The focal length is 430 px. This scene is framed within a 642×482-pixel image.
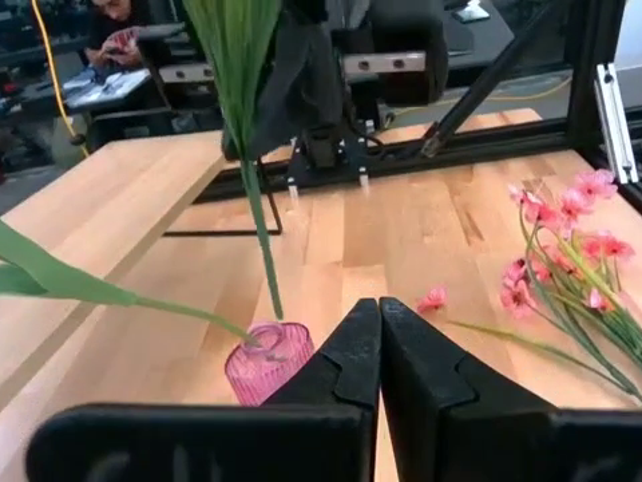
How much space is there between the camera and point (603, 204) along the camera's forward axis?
0.489 m

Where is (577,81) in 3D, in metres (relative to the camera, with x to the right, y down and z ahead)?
(0.329, -0.205, 0.551)

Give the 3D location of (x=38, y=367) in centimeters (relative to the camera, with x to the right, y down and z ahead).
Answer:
(-16.1, 7.2, 24.5)

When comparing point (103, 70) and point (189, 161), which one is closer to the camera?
point (189, 161)

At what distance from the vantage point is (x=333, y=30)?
245 mm

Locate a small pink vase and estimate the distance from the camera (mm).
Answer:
[265, 360], 307 mm

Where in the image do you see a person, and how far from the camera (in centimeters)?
[122, 32], 209.9 centimeters

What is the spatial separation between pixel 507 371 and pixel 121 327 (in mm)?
395

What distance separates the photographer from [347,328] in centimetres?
8.5

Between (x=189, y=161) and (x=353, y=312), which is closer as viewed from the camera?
(x=353, y=312)

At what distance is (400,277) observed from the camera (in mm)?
457

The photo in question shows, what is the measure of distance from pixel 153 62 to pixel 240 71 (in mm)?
115

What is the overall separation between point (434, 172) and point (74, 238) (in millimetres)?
465

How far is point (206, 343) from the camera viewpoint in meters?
0.433

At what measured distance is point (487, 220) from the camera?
0.508m

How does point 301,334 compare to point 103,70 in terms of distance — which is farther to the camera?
point 103,70

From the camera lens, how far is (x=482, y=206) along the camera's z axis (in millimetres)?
530

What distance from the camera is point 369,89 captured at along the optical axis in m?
0.277

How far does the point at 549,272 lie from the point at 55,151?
11.210 feet
